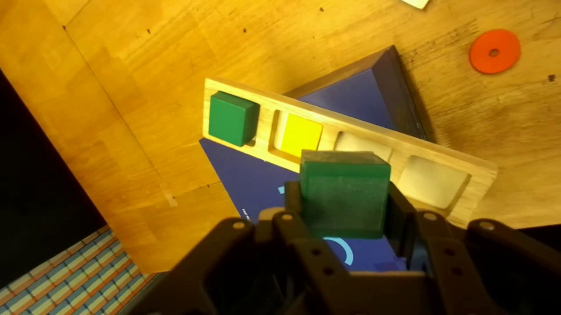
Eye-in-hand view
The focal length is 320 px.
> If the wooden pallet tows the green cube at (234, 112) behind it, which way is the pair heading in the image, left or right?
right
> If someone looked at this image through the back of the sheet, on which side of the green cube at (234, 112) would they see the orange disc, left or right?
left
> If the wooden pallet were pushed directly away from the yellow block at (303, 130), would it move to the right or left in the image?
right
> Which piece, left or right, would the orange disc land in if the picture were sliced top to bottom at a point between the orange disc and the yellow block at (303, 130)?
right
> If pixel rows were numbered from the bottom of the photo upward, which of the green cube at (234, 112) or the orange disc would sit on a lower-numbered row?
the green cube
